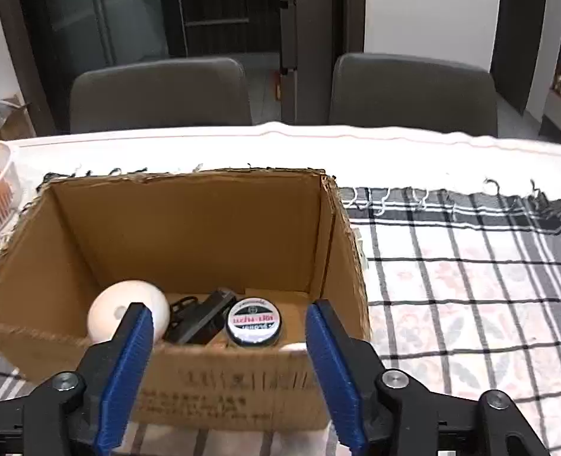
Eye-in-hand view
Report the depth value at the surface at (300, 137). I need it in m. Roughly is fine.

Around 0.60 meters

Report the depth value at the surface at (250, 83). I need it in m. Roughly is fine.

Around 2.63 meters

Report the depth value at the surface at (13, 224). I need it in m. Roughly is fine.

Around 0.43 meters

